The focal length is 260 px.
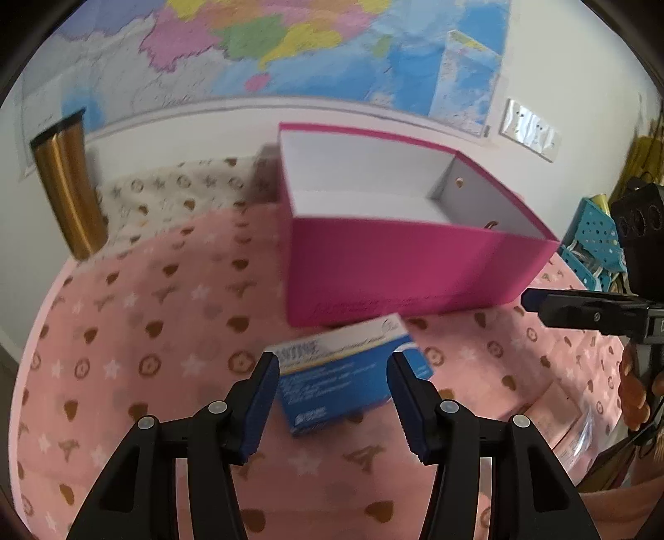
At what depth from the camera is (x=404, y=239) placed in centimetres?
15.4

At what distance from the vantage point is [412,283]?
0.625ft

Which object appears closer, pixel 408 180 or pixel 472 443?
pixel 472 443

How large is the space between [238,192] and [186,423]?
13.44 inches

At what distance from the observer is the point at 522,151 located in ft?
1.272

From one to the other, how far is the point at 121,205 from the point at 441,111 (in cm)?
53.6

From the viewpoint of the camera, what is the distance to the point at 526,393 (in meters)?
0.183

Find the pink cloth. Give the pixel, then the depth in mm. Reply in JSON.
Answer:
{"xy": [166, 332], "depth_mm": 183}

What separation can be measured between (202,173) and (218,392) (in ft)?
0.978

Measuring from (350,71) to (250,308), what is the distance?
0.343 meters

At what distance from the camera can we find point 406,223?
0.144m

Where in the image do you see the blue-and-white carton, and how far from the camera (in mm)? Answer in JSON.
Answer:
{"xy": [349, 374], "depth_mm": 160}

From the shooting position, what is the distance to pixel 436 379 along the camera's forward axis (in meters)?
0.192

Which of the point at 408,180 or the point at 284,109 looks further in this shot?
the point at 408,180

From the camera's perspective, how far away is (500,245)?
0.575 ft

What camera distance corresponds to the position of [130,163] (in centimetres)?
26.9

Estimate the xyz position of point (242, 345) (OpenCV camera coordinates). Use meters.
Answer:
(-0.071, 0.043, 0.190)

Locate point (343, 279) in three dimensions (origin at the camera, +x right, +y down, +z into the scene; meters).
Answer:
(0.007, -0.008, 0.173)

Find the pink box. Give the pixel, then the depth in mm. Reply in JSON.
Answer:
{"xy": [399, 270], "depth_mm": 176}

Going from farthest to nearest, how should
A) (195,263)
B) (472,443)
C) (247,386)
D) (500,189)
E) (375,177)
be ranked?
(375,177) → (500,189) → (195,263) → (247,386) → (472,443)
